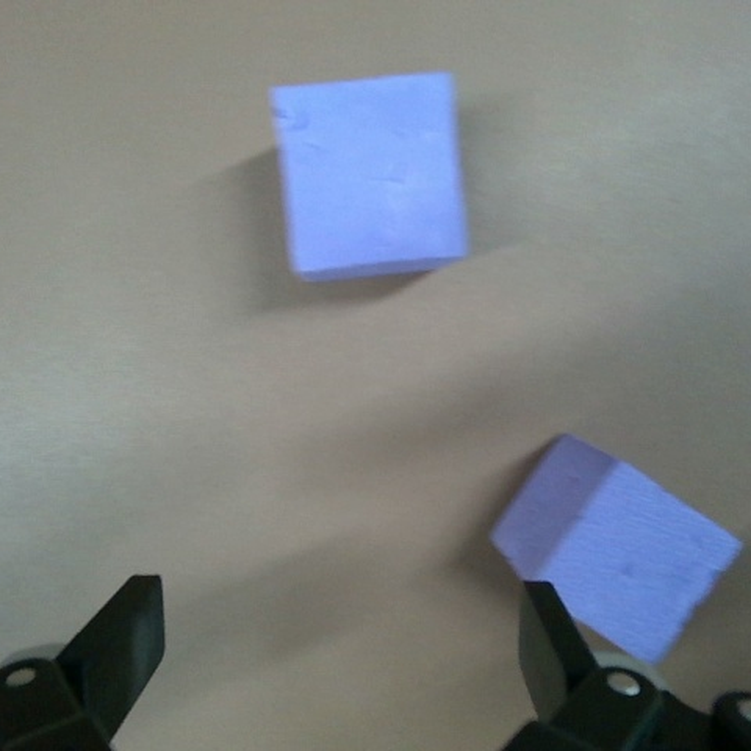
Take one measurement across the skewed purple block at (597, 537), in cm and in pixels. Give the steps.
True span ≈ 8.1 cm
Opposite edges: (522, 485), (695, 606)
Apparent span = √((695 - 522)² + (606 - 485)²) = 211 px
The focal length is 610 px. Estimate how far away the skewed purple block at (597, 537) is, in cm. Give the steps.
Depth = focal length × true span / apparent span = 610 × 8.1 / 211 = 23.4 cm
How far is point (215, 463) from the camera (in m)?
0.269
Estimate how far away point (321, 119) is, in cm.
20.2
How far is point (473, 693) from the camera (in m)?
0.286
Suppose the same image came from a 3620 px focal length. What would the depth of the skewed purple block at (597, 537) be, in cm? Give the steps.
Depth = focal length × true span / apparent span = 3620 × 8.1 / 211 = 139.0 cm
